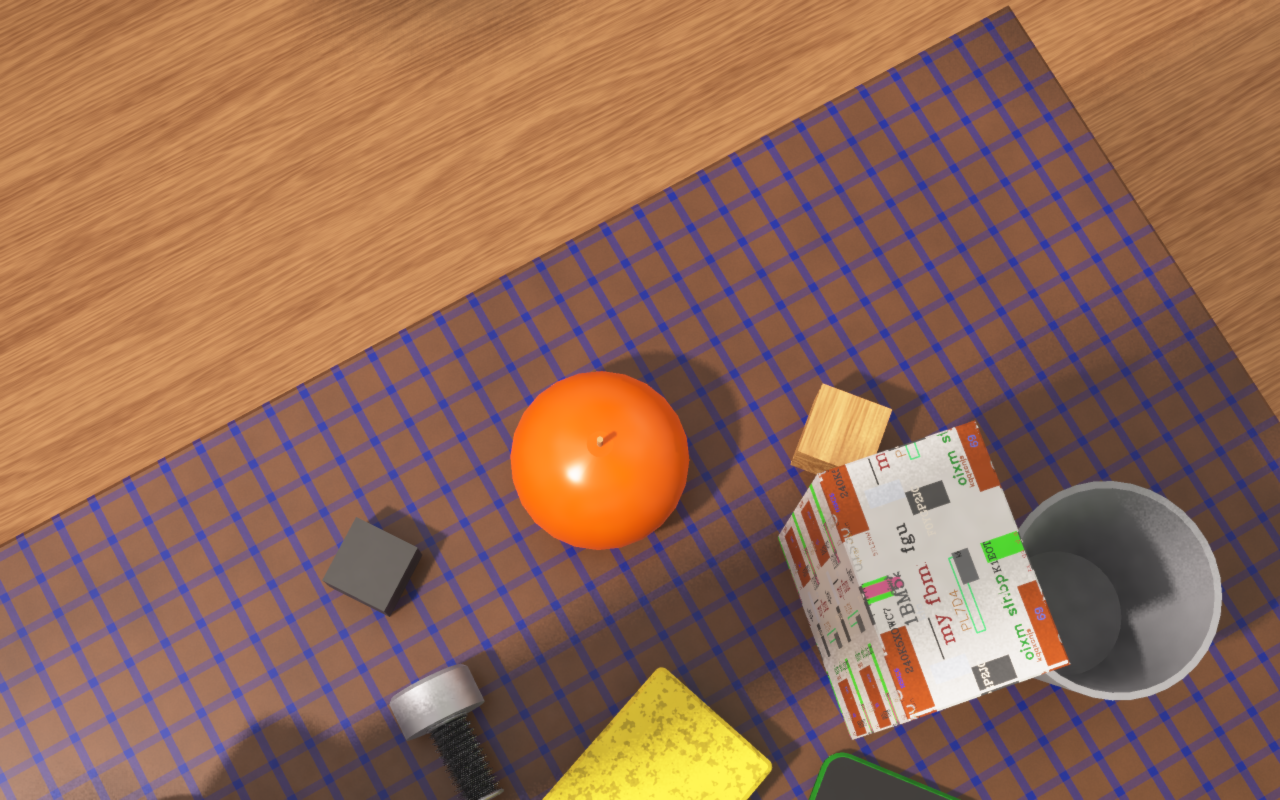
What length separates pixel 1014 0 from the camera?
1.951 m

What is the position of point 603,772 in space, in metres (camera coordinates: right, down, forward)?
(-0.016, 0.161, 0.819)

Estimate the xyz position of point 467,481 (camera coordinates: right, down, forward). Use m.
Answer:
(-0.080, 0.038, 0.874)

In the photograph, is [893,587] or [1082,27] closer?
[893,587]

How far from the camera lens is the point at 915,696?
2.279 feet

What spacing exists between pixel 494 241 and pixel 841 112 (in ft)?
3.264

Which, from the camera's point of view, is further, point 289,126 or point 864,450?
point 289,126

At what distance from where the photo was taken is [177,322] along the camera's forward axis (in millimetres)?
1858

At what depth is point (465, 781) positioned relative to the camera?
32.33 inches

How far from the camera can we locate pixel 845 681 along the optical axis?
813mm

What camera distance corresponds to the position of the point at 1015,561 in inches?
27.81

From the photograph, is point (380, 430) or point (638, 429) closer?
point (638, 429)

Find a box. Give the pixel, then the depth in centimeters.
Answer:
(917,582), 70.4 centimeters

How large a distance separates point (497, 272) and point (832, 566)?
45.83 inches

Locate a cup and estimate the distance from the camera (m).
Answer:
[1123,588], 0.858 m

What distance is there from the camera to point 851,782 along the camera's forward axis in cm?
84.0

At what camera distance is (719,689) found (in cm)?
85.6

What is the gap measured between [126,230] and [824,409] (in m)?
1.197

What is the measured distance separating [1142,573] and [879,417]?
13.4 cm
